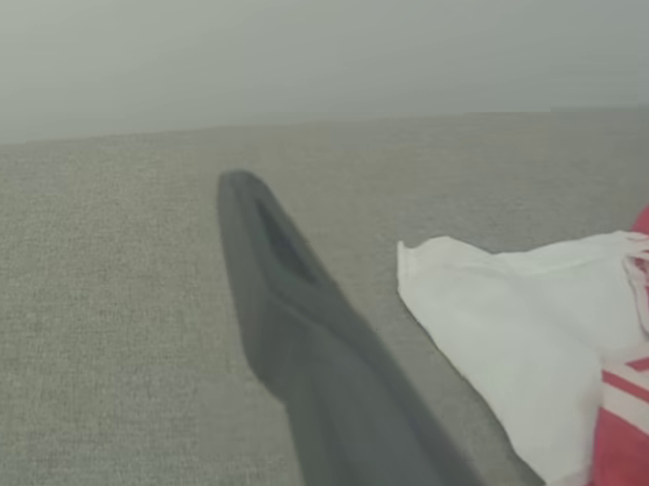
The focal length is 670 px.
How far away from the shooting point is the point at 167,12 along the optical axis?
598mm

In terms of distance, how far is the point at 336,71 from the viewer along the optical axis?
68.0 centimetres

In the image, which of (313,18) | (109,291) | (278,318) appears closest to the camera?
(278,318)

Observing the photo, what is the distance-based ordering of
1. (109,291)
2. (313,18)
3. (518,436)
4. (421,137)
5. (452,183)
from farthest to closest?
(313,18)
(421,137)
(452,183)
(109,291)
(518,436)

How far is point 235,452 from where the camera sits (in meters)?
0.250

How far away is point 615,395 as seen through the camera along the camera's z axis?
254 mm

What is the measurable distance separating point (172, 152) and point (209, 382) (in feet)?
0.682

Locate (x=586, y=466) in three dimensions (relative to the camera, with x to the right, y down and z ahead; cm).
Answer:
(8.1, 7.1, 26.1)

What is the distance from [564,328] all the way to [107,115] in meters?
0.477

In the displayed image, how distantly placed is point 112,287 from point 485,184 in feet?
0.729

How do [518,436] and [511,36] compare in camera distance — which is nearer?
[518,436]

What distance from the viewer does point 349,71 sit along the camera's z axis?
0.684 meters

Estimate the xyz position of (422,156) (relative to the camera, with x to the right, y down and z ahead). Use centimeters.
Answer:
(5.9, -5.5, 45.0)

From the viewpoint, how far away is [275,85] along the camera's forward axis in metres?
0.671

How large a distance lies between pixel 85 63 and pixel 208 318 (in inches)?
15.94

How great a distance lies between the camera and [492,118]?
1.674 ft

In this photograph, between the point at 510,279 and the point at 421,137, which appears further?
the point at 421,137

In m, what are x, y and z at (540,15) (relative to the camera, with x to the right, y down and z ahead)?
(0.201, -0.218, 0.698)

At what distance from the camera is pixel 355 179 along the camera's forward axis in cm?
41.8

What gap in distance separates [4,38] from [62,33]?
0.056 m

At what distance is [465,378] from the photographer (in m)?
0.294

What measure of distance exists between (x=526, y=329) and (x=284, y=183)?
6.21 inches

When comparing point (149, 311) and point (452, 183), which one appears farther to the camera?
point (452, 183)
